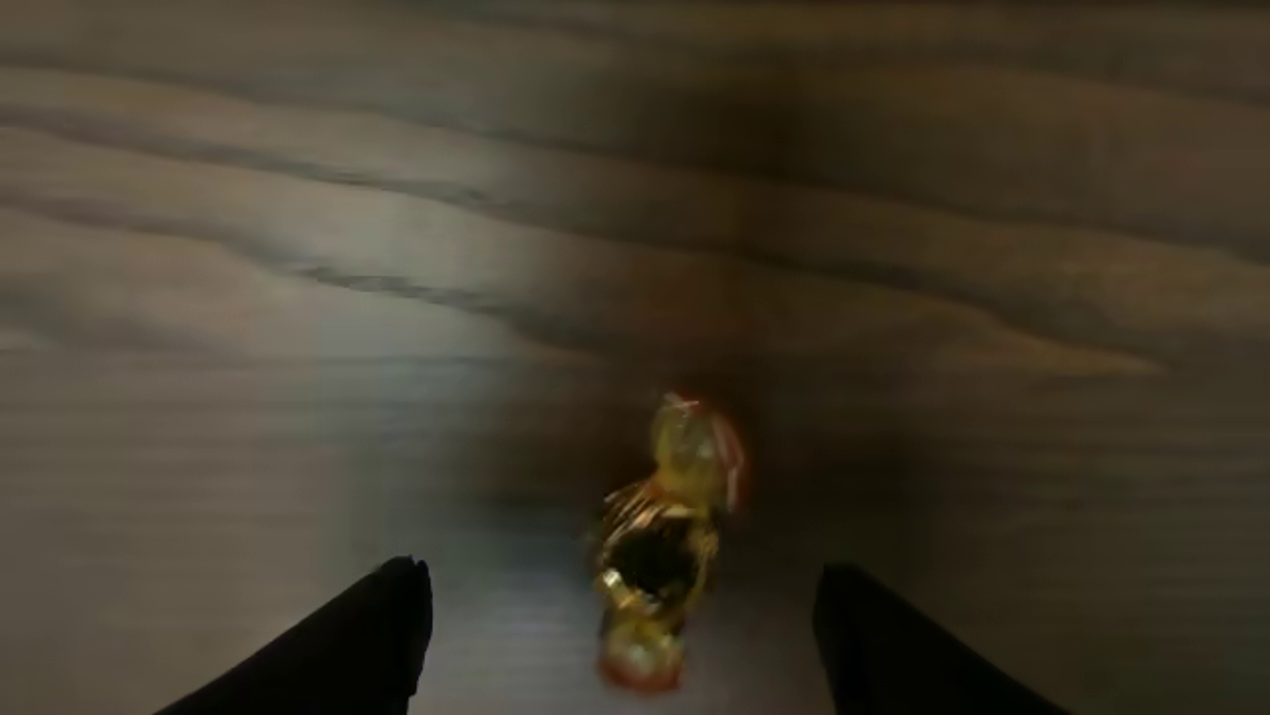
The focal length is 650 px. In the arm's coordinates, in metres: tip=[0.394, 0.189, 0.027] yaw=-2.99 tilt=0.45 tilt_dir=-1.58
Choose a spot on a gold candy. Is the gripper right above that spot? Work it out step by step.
Gold candy: pixel (665, 535)
Where the gripper would land: (637, 470)
Error right in the picture ~ 0.005 m
Error up in the picture ~ -0.011 m
Picture right, in the arm's axes = (cos(yaw), sin(yaw)) = (cos(-2.99), sin(-2.99)) = (-0.989, -0.151)
Picture up, in the arm's axes = (-sin(yaw), cos(yaw)) = (0.151, -0.989)
Move = error right * picture right + error up * picture up = 0.005 * (-0.989, -0.151) + (-0.011) * (0.151, -0.989) = (-0.007, 0.010) m
New position = tip + move = (0.394, 0.189) + (-0.007, 0.010) = (0.387, 0.199) m
Length of the move = sqrt((-0.007)**2 + 0.010**2) = 0.012 m
Lined up (within 0.02 m)? 0.012 < 0.02, so yes
